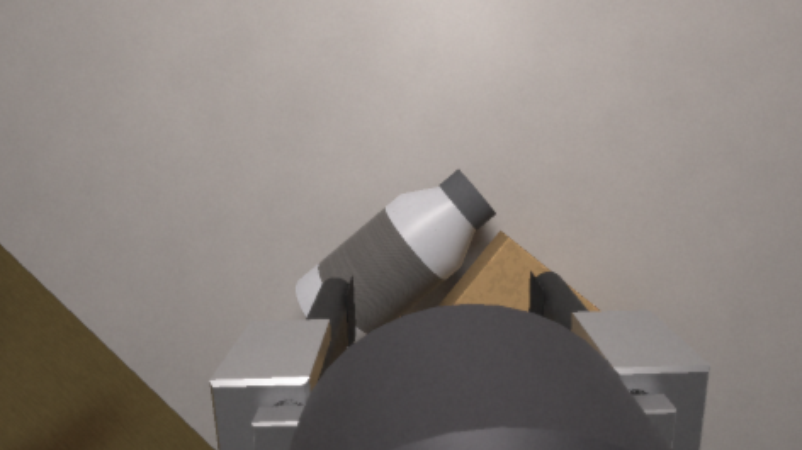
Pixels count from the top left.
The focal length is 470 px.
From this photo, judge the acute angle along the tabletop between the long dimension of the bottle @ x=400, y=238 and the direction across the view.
Roughly 40 degrees
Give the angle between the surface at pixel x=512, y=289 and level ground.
Roughly 0 degrees
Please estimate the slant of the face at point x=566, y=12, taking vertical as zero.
Roughly 90 degrees
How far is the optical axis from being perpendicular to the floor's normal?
Roughly 82 degrees
